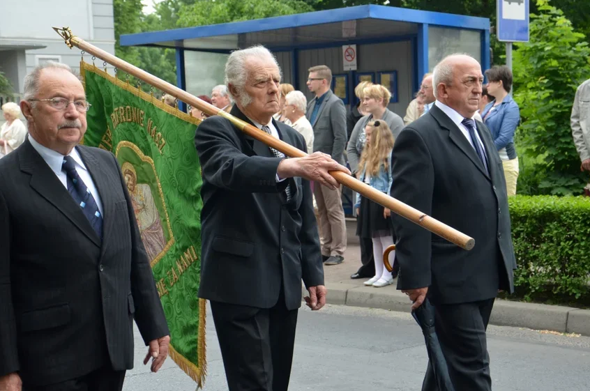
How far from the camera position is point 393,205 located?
3.30 metres

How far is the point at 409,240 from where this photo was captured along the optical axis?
4041 mm

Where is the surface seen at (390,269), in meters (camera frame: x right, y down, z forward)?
(0.49, 0.38, 4.68)

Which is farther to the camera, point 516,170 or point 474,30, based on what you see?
point 474,30

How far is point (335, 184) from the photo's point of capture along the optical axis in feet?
11.2

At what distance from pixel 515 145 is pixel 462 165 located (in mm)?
9087

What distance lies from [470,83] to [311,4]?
26433 mm

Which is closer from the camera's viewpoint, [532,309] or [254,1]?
[532,309]

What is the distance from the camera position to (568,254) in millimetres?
7432

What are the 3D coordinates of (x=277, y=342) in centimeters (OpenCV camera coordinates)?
(-8, 64, 400)

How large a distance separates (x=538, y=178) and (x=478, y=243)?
7.84m

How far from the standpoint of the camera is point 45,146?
3.20 meters

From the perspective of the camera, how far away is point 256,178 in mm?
3637

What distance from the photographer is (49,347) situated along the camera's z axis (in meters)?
3.09

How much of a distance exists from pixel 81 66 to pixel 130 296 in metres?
2.41

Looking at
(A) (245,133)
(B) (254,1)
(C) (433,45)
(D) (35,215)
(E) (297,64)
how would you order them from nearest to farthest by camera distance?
(D) (35,215)
(A) (245,133)
(C) (433,45)
(E) (297,64)
(B) (254,1)

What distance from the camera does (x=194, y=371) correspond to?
4.61 meters

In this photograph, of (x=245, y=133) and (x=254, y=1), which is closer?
(x=245, y=133)

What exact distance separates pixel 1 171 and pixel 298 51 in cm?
1240

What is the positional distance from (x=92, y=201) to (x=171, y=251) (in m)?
1.57

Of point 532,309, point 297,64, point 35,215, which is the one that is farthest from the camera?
point 297,64

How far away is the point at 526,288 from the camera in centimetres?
785

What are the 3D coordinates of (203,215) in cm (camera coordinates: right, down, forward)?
(-41, 9, 409)
